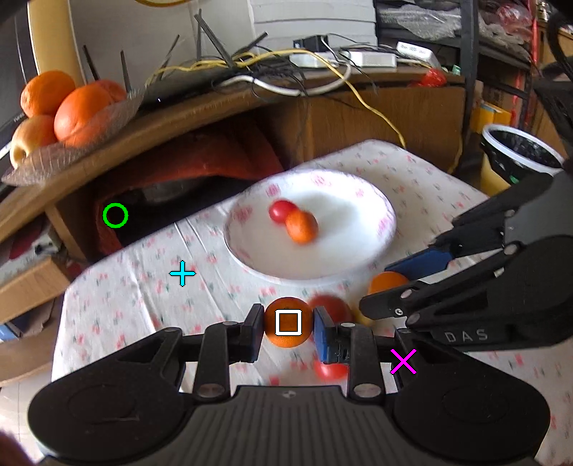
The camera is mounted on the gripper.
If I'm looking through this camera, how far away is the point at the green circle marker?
Approx. 36.5 centimeters

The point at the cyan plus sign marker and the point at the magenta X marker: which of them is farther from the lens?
The point at the cyan plus sign marker

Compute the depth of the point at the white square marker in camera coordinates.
Approx. 13.8 centimeters

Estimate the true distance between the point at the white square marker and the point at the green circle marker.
Approx. 36.5 centimeters

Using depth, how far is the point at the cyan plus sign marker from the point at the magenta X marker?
Approx. 25.6 centimeters

